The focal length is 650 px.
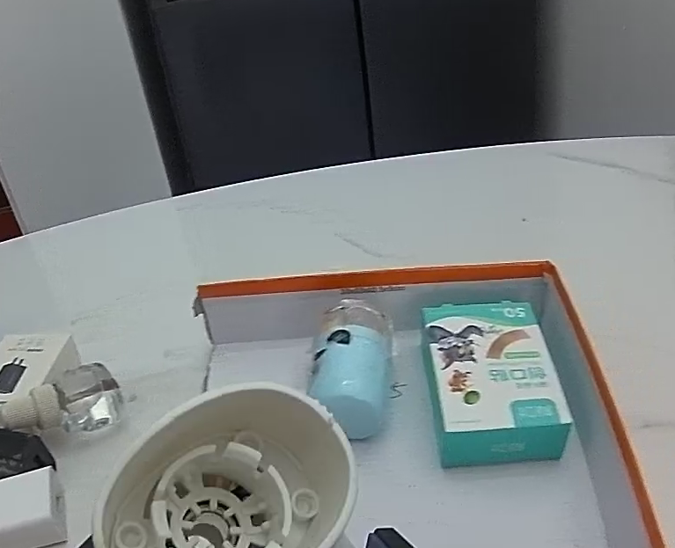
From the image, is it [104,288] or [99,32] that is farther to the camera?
[99,32]

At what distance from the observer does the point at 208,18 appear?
46.79 inches

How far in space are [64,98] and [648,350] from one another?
3.719 ft

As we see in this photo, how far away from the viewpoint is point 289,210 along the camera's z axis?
56.8 centimetres

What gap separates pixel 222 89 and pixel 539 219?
895 millimetres

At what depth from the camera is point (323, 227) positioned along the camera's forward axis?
0.54 metres

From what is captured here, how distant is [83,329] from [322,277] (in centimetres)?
18.9

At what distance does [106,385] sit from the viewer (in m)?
0.38

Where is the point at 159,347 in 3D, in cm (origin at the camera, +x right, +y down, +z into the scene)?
(-12.0, 4.9, 43.6)

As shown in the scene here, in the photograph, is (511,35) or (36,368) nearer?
(36,368)

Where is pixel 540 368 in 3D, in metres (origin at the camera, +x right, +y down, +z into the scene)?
(0.110, 0.047, 0.344)

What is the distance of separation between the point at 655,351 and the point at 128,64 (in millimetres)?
1080

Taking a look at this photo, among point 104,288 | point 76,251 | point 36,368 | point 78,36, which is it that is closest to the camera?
point 36,368

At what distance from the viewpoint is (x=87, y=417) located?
36.1 centimetres

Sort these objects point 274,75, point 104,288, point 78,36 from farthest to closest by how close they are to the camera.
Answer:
point 274,75, point 78,36, point 104,288

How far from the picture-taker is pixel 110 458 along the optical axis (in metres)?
0.36

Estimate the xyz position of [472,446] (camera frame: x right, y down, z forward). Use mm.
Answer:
(69, 83, 320)

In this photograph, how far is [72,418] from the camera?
0.36m

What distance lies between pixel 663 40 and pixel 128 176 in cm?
104.7

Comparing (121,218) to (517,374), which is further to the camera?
(121,218)

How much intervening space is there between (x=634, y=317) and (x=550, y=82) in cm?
112.2

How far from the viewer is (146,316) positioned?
18.34 inches

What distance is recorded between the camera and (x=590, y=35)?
1202 millimetres
